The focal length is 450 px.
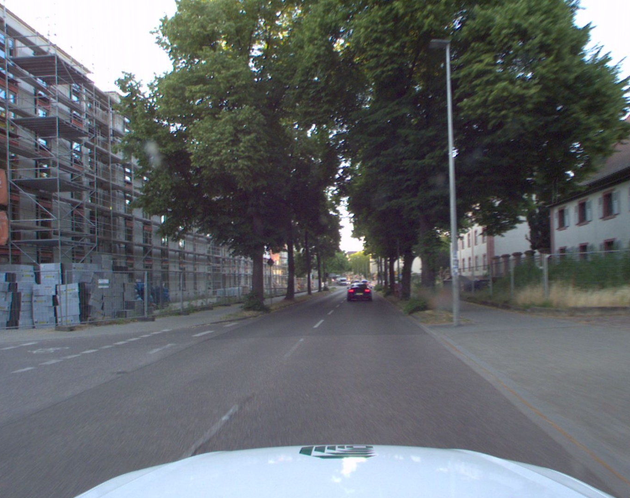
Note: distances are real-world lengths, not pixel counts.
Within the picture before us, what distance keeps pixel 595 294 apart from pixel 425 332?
6.37m

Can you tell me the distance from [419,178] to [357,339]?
29.7 ft

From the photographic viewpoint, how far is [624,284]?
1515 centimetres

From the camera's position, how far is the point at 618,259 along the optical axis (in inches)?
724

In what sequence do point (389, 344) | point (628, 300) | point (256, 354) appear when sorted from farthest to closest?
point (628, 300), point (389, 344), point (256, 354)

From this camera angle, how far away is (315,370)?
740 centimetres

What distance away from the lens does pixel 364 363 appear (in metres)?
7.76

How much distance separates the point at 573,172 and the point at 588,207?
11.4 metres

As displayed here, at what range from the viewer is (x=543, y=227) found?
37277mm

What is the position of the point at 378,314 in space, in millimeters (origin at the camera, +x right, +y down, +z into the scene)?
(2812, 2863, 19537)

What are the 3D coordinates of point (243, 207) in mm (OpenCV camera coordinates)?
(-3802, -2158, 24593)

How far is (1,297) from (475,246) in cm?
5232

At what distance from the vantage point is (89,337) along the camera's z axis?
13672 millimetres

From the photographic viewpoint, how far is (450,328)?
12.7 metres

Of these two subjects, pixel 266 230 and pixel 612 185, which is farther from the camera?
pixel 612 185

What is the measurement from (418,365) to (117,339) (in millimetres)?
9410

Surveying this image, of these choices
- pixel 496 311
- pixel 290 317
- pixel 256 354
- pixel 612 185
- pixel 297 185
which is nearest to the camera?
pixel 256 354

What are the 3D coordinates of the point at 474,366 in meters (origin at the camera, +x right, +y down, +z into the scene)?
(2.63, 1.91, 7.20)

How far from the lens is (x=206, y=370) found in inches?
314

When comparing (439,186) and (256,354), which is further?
(439,186)

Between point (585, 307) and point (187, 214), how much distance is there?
65.6ft

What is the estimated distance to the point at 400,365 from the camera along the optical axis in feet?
24.7

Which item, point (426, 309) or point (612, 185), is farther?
point (612, 185)
